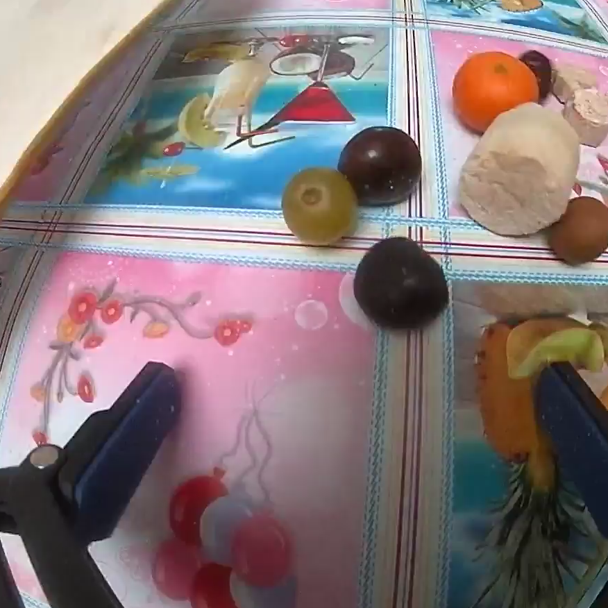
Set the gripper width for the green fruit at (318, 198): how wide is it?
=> 2.2 centimeters.
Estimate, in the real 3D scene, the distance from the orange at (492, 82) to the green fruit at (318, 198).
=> 8.4 centimeters.
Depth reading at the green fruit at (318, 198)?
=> 12.0 centimeters.
